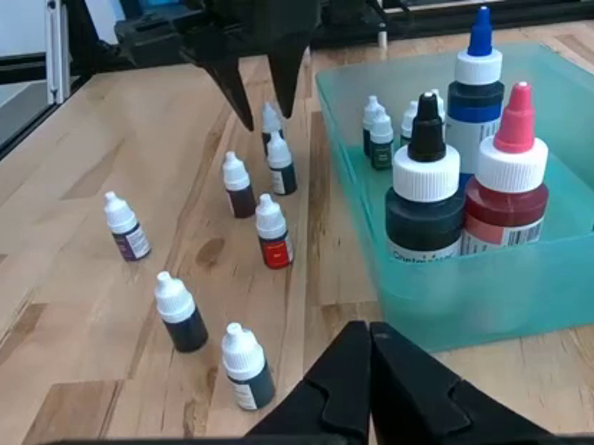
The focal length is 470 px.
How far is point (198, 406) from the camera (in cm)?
22.2
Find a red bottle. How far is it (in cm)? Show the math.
Location: (507, 188)
Edges: (478, 167), (544, 170)
Apparent size = sqrt((544 - 478)^2 + (170 - 167)^2) = 66 px
Actual size ≈ 2.6 cm
Distance = focal length * actual size / apparent size = 470 * 2.6 / 66 = 18.5 cm
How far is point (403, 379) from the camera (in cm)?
7.4
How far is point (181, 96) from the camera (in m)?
0.56
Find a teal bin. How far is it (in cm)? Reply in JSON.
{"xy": [586, 277], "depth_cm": 20.6}
